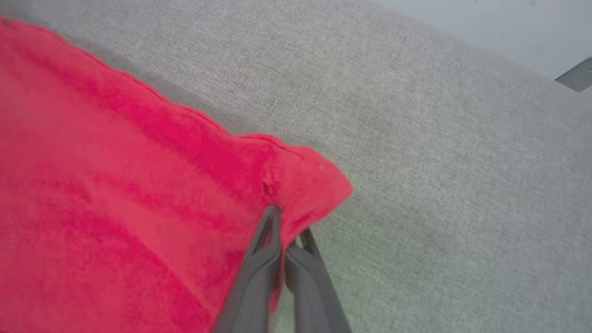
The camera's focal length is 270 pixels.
Question: depth of pixel (322, 14)
Measure in mm.
Answer: 219 millimetres

Question: depth of pixel (83, 47)
Measure in mm.
Answer: 181 millimetres

Question: depth of pixel (250, 57)
Measure in mm.
Answer: 192 millimetres

Question: depth of pixel (384, 79)
Measure in mm.
Answer: 201 millimetres

